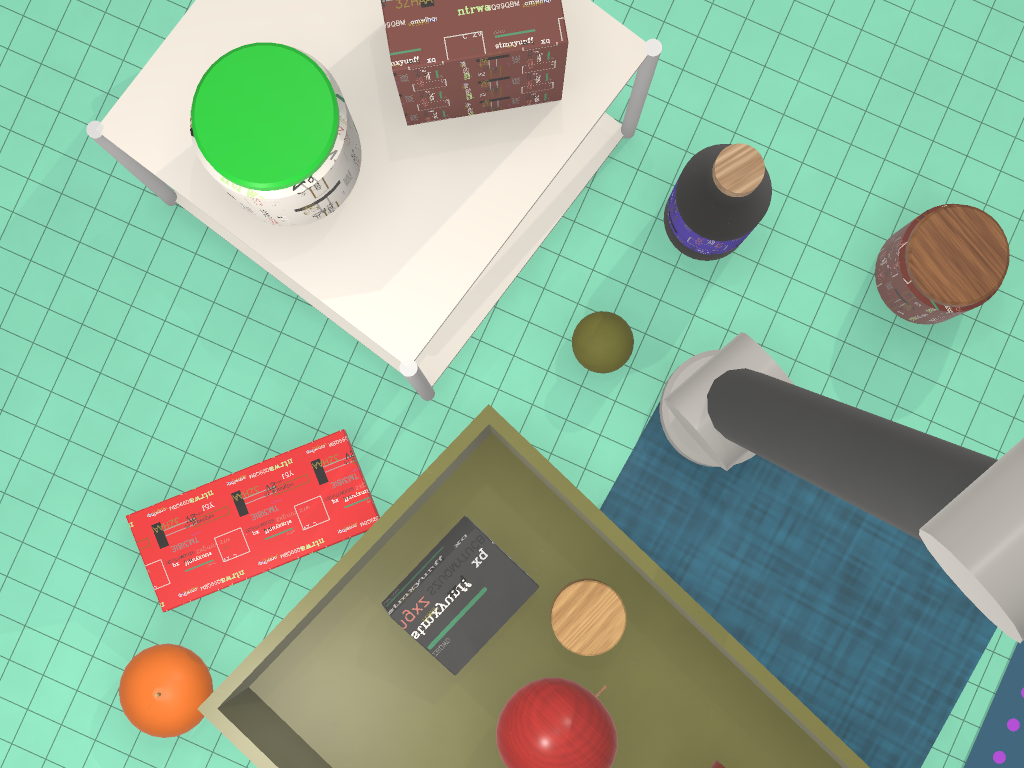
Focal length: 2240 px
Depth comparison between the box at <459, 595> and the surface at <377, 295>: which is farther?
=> box at <459, 595>
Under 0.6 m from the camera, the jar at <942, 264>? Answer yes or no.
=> No
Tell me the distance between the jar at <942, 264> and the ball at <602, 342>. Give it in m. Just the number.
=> 0.23
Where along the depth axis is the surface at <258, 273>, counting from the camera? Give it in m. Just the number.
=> 1.57
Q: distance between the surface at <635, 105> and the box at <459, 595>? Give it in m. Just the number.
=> 0.35
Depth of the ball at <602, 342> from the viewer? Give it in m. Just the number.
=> 1.52
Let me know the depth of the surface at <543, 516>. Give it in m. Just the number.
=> 1.56
